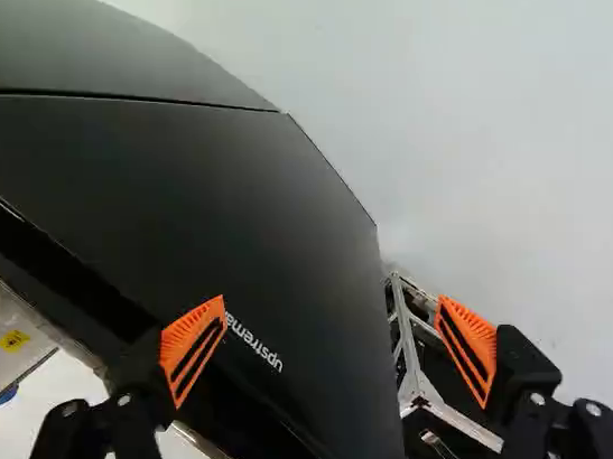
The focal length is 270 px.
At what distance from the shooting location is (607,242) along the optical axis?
769 millimetres

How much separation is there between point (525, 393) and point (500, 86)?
0.866 metres

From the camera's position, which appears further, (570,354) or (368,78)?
(570,354)

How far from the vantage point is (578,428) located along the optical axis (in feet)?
0.279

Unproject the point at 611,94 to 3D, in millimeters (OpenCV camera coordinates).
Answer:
(809, -362, 643)

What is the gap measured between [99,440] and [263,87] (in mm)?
874

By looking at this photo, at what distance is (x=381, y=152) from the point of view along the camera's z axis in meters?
0.820

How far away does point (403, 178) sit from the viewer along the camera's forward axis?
83.5 cm

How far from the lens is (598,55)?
2.038ft

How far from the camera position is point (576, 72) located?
64.4 cm

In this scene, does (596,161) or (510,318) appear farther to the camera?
(510,318)

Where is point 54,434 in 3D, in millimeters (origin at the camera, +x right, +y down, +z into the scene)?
(-89, 72, 93)

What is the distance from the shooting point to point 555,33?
2.058 ft

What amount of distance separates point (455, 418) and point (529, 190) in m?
0.693

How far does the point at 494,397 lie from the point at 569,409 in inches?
1.04

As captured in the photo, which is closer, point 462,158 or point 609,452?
point 609,452

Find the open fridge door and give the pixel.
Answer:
(216, 187)

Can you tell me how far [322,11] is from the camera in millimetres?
708
